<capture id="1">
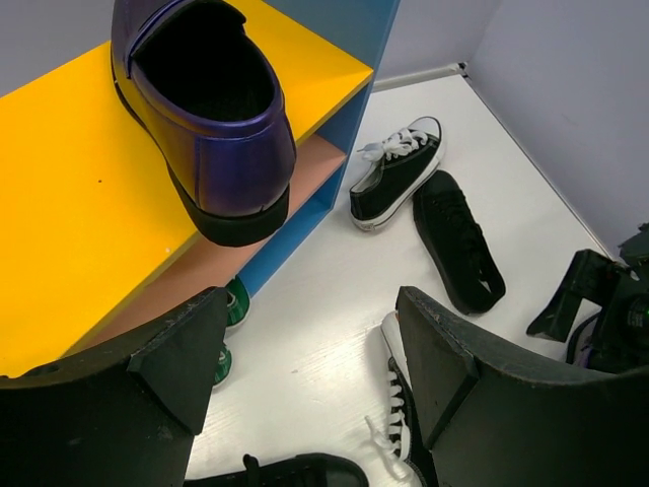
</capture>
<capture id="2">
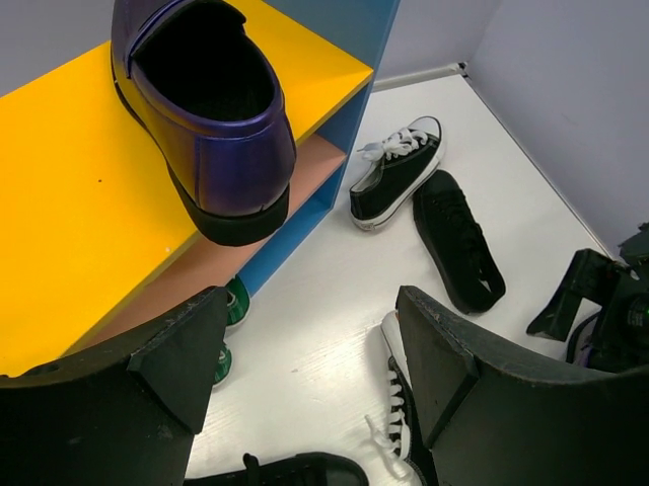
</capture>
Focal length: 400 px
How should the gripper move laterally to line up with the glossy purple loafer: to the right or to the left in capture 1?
Left
